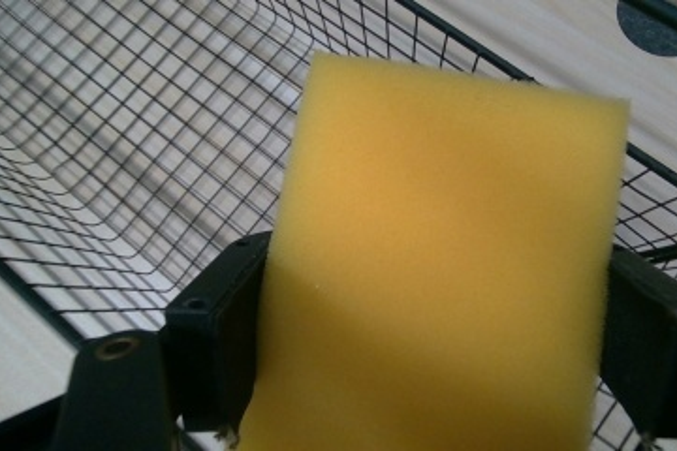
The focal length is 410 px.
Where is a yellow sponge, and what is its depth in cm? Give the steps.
Pixel: (444, 262)
Edges: (269, 250), (604, 295)
Apparent size = √((604 − 269)² + (295 − 250)²) = 338 px
Real size ≈ 6.7 cm
Depth = focal length × real size / apparent size = 410 × 6.7 / 338 = 8.1 cm
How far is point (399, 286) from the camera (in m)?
0.078
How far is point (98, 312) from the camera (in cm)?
20.0
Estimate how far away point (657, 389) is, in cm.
6.8
